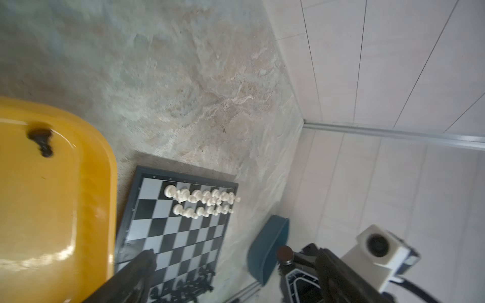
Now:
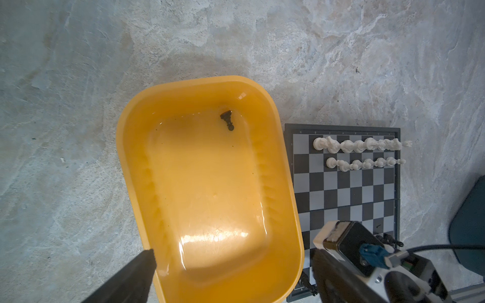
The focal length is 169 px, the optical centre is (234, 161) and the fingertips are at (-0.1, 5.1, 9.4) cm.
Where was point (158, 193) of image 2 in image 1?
out of view
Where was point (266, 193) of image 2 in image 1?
[85, 242]
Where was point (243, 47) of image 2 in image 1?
[107, 55]
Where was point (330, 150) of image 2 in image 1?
[179, 198]
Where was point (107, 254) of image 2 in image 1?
out of view
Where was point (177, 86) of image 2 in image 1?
out of view
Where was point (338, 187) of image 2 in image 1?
[178, 231]
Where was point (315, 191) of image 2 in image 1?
[153, 236]
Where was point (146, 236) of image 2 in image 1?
out of view
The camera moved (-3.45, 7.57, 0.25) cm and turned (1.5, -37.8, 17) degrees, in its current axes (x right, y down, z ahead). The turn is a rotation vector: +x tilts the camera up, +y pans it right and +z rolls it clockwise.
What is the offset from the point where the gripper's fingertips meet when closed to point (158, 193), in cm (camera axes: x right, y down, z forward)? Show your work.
Match in image 1: out of view, so can't triangulate
Depth ≈ 20.9 cm
Right of the camera ≈ -9.4 cm
Down from the camera ≈ 3.7 cm
Offset = (right, down, depth) − fingertips = (-9.4, 3.7, 20.9) − (-0.1, 5.1, 9.4) = (-9.3, -1.4, 11.5) cm
Would the fingertips close on that exact spot? no
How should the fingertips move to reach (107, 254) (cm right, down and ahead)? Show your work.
Match in image 1: out of view, so can't triangulate
Depth ≈ 20.2 cm
Right of the camera ≈ -15.1 cm
Down from the camera ≈ 10.4 cm
Offset = (right, down, depth) − fingertips = (-15.1, 10.4, 20.2) − (-0.1, 5.1, 9.4) = (-15.0, 5.3, 10.8) cm
Would the fingertips close on that exact spot? no
